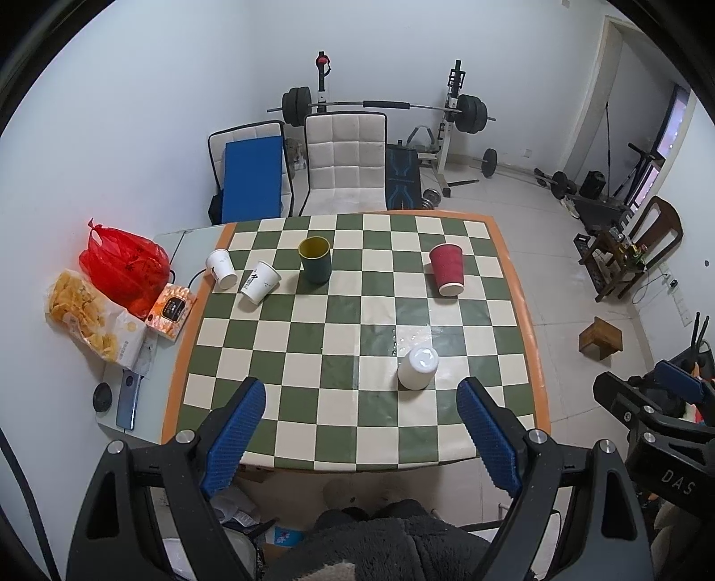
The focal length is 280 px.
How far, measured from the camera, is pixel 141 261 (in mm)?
560

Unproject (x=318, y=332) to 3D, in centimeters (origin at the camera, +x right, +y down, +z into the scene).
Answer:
(-9.0, 6.2, 59.3)

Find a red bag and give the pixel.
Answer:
(122, 267)

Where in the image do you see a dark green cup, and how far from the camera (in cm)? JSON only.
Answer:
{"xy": [315, 259], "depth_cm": 57.7}

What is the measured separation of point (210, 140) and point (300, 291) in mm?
1059

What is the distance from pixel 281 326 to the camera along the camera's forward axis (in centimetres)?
59.8

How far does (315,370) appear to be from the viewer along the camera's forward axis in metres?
0.547

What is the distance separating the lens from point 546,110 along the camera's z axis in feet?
5.364

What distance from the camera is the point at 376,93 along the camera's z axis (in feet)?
5.672

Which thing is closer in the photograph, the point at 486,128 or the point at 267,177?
the point at 267,177

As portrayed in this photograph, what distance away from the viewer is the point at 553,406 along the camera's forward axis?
3.727 ft

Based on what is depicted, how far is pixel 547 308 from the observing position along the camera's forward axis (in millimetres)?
1468

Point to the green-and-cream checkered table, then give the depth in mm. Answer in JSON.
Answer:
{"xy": [312, 357], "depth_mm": 561}

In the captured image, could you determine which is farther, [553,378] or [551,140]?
[551,140]

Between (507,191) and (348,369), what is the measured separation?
7.968 ft

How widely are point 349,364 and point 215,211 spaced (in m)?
1.115

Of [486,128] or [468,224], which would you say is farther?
[486,128]

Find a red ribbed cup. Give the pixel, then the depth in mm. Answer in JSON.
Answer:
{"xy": [447, 269], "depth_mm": 610}

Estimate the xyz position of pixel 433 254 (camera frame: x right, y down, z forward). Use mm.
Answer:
(180, -121, 645)

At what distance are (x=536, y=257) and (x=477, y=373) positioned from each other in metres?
1.645

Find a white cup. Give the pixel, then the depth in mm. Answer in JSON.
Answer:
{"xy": [418, 368], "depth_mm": 465}

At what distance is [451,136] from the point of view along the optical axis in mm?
2070
